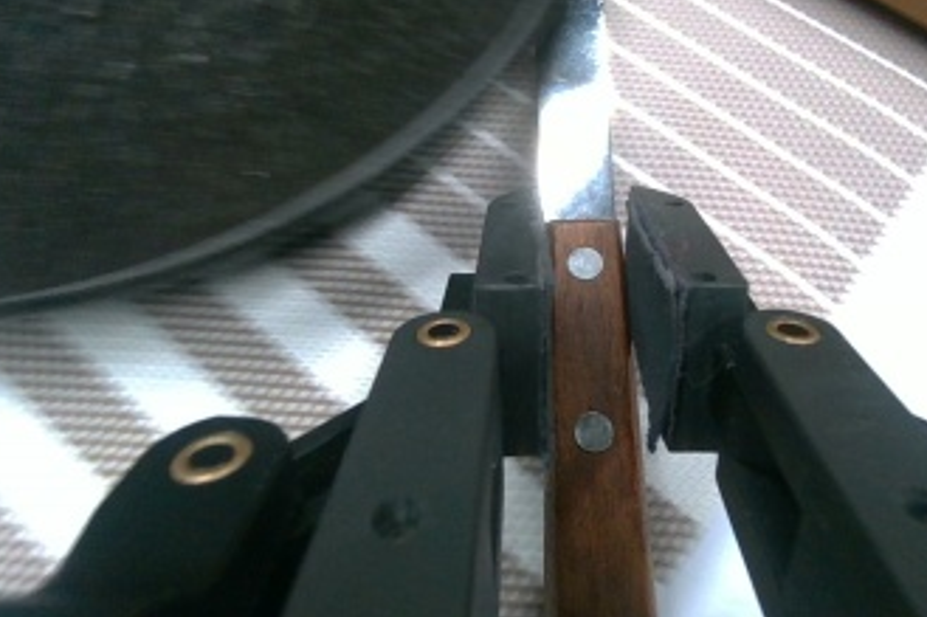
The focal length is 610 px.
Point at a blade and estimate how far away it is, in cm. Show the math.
Position in the image: (576, 176)
Edges: (545, 81), (610, 81)
Size in the image = 610 - 545 = 65 px
True size ≈ 1.2 cm
Distance from the camera = focal length * true size / size in the image = 610 * 1.2 / 65 = 11.3 cm
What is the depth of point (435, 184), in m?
0.125
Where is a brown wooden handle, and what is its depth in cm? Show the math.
Position in the image: (595, 528)
Edges: (550, 421), (635, 421)
Size in the image = 635 - 550 = 85 px
True size ≈ 1.2 cm
Distance from the camera = focal length * true size / size in the image = 610 * 1.2 / 85 = 8.6 cm
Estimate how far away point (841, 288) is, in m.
0.120
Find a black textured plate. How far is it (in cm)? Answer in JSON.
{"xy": [198, 80], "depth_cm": 12.0}
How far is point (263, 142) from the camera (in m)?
0.109
